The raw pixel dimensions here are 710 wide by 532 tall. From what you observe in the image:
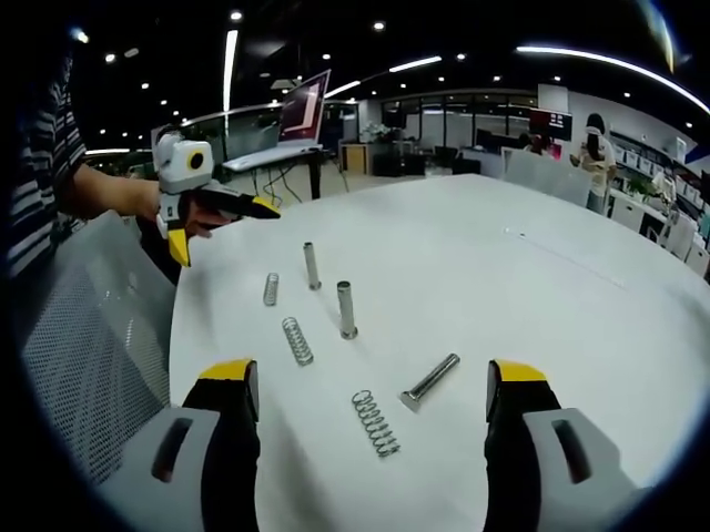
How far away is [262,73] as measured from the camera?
3565mm

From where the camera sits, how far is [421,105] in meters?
4.62

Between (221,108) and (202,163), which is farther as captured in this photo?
(221,108)

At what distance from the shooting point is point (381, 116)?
5.02 meters

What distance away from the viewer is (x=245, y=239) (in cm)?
44.8

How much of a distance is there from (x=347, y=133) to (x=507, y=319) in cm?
590.8

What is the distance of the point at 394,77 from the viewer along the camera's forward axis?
14.315ft

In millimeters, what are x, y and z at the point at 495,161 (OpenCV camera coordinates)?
(2384, -1861, 3497)

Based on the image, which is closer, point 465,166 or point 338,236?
point 338,236

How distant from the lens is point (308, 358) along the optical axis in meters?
0.19

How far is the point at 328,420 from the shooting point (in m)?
0.14

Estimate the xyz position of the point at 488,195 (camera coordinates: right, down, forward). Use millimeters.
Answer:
(410, -224, 674)

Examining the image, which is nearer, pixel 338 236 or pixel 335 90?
pixel 338 236

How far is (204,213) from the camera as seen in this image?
278mm

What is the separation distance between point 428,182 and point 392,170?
4276mm

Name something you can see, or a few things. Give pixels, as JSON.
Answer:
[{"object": "mesh chair", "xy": [90, 333]}]

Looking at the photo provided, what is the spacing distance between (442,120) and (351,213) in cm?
537.3

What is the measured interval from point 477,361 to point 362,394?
10.3 cm
